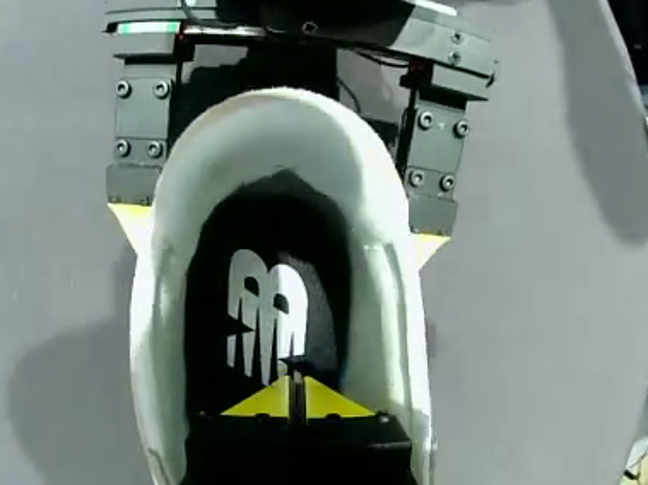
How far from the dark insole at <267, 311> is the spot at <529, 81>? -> Roughly 0.226 m in a straight line.
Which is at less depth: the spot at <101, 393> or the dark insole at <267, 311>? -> The dark insole at <267, 311> is closer.
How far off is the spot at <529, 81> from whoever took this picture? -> 0.204 m, roughly.
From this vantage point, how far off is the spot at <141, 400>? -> Depth: 0.083 m.
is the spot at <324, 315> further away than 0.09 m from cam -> yep
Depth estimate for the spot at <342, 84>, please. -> The spot at <342, 84> sits about 0.182 m away.
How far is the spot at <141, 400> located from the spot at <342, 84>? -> Looks like 0.173 m.
